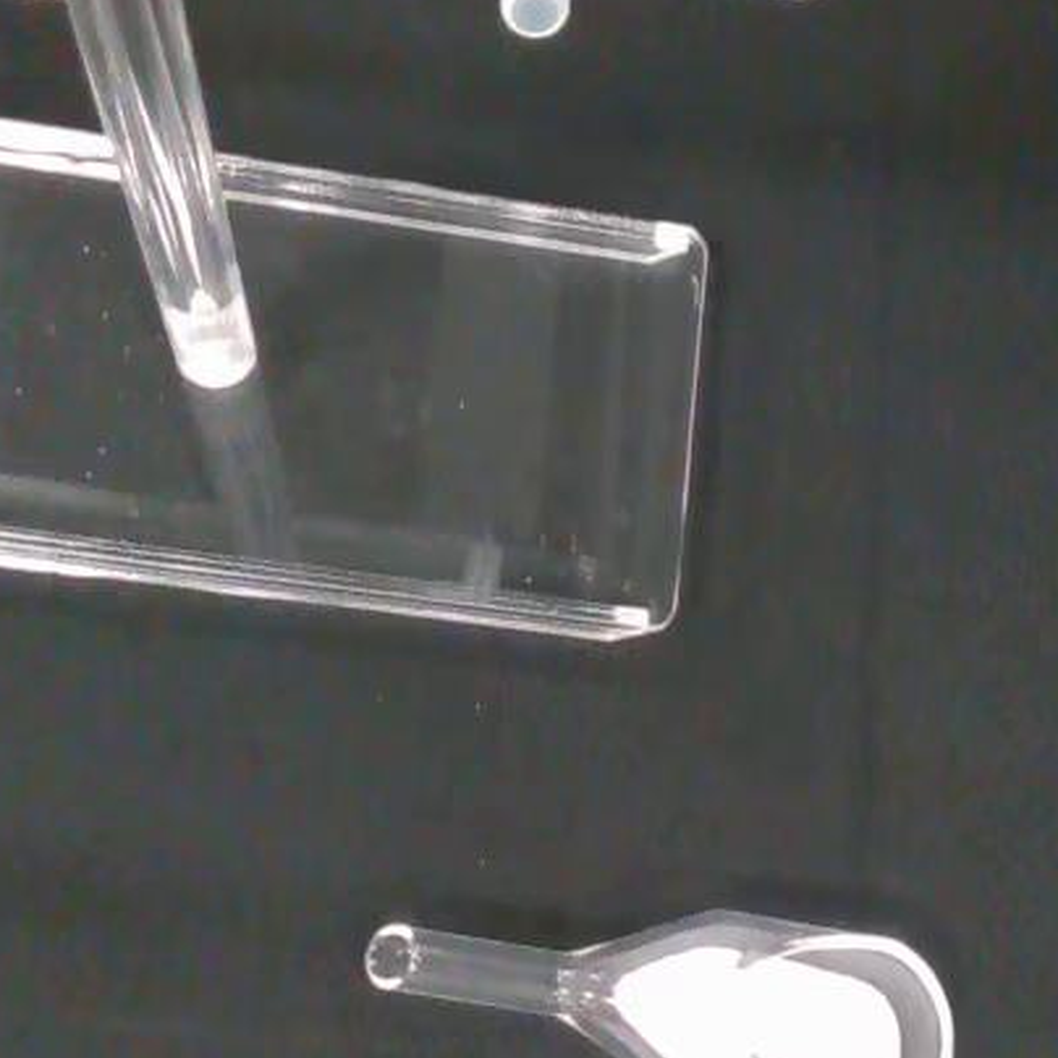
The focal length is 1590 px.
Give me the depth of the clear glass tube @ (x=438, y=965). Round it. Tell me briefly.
Seen from the camera, the clear glass tube @ (x=438, y=965) lies at a depth of 30 centimeters.
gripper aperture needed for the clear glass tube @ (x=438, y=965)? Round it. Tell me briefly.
From the image, the width of the clear glass tube @ (x=438, y=965) is estimated at 1 centimeter.
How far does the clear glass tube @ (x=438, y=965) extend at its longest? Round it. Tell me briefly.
The span of the clear glass tube @ (x=438, y=965) along its longest direction is 4 centimeters.
